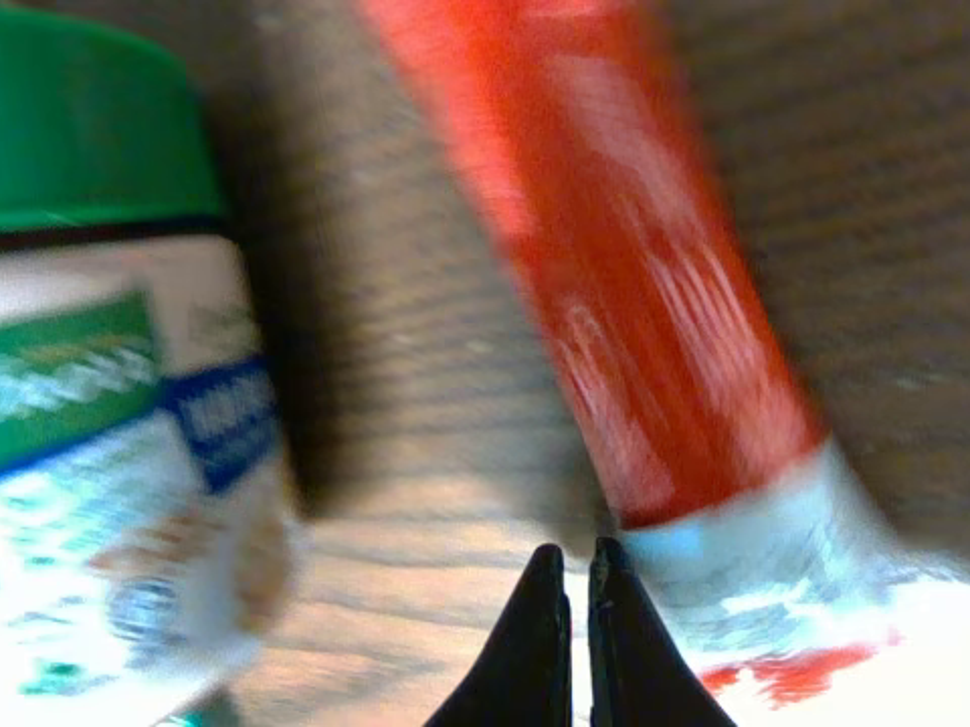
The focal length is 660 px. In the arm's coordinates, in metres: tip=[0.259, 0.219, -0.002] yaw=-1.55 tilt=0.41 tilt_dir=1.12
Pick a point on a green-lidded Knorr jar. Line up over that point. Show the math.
Green-lidded Knorr jar: at (114, 538)
Going straight down, the gripper lands at: (589, 566)
Gap right in the image ≈ -0.041 m
Gap up in the image ≈ 0.020 m
Image right, in the arm's axes = (cos(yaw), sin(yaw)) = (cos(-1.55), sin(-1.55)) = (0.021, -1.000)
Image up, in the arm's axes = (-sin(yaw), cos(yaw)) = (1.000, 0.021)
Move = gap right * image right + gap up * image up = -0.041 * (0.021, -1.000) + 0.020 * (1.000, 0.021) = (0.019, 0.041) m
Target = tip + move = (0.259, 0.219) + (0.019, 0.041) = (0.278, 0.260) m
Distance to move = sqrt(0.019^2 + 0.041^2) = 0.045 m
Lined up already (within 0.02 m)? 0.045 >= 0.02, so no
